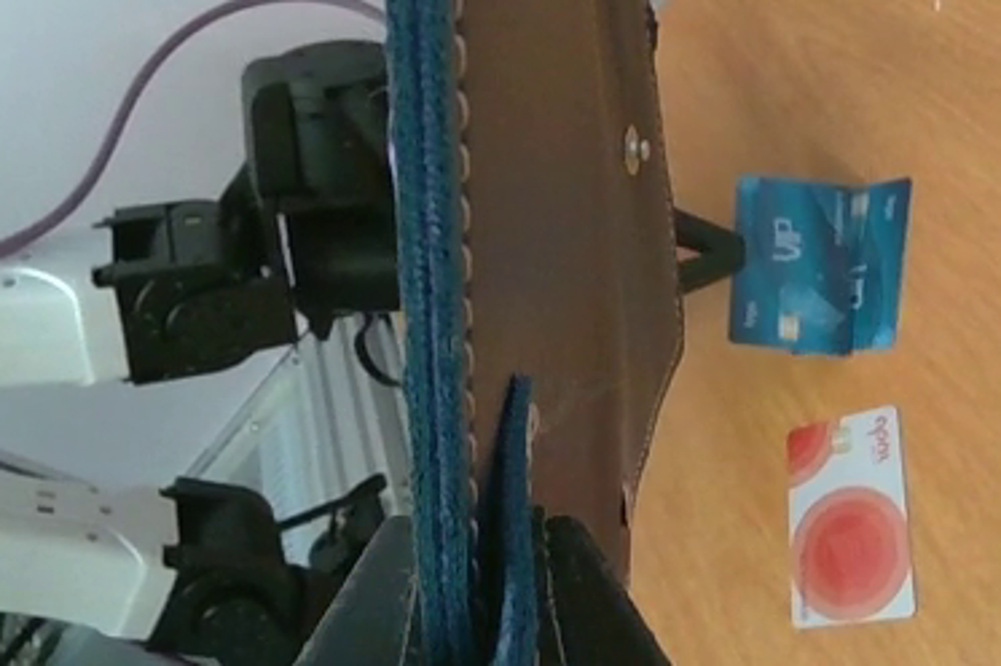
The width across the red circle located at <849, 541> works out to 47 mm.
